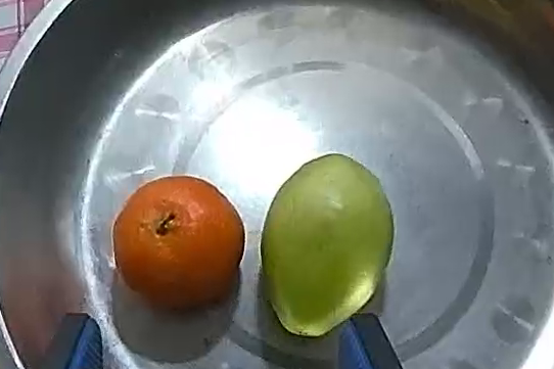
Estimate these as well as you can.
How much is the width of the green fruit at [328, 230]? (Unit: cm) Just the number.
3.7
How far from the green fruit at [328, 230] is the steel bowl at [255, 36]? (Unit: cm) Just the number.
9.5
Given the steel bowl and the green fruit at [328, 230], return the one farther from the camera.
steel bowl
